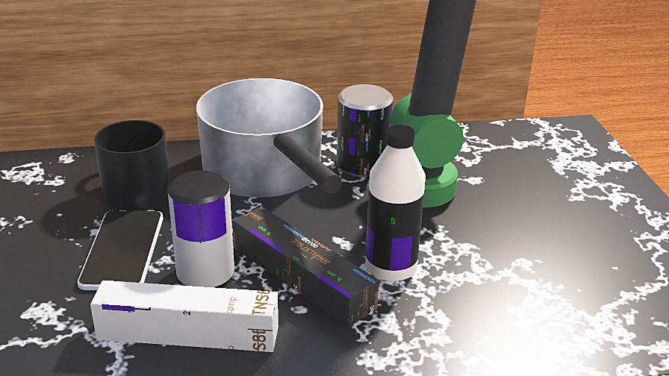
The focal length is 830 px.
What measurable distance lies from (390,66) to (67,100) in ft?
1.903

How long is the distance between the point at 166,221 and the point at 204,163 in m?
0.113

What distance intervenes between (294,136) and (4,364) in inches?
17.21

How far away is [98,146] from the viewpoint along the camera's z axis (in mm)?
1029

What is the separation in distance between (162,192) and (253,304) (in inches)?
11.80

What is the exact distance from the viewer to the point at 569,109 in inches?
106.96

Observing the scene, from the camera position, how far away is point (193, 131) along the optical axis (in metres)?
1.525

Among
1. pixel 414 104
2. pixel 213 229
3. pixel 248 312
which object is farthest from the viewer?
pixel 414 104

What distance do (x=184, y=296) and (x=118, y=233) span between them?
201mm

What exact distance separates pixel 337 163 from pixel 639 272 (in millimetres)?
420

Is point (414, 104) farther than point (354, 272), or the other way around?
point (414, 104)

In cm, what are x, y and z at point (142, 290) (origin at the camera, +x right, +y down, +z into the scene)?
(-19.8, 10.6, 85.0)

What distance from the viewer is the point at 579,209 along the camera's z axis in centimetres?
108.3

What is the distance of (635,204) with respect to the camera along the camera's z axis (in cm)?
109.5

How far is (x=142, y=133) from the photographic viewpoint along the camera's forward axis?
1.097m

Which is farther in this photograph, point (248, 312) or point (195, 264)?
point (195, 264)

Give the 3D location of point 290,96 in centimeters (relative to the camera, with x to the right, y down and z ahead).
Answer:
(-6.3, -13.1, 118.3)

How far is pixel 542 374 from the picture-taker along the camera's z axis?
2.718ft

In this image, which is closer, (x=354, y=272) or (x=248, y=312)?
(x=248, y=312)

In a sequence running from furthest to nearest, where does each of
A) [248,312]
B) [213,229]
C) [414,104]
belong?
[414,104]
[213,229]
[248,312]

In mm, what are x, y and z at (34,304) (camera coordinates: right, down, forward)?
(-328, 128, 903)

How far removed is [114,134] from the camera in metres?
1.086

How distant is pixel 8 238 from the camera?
100.5 cm
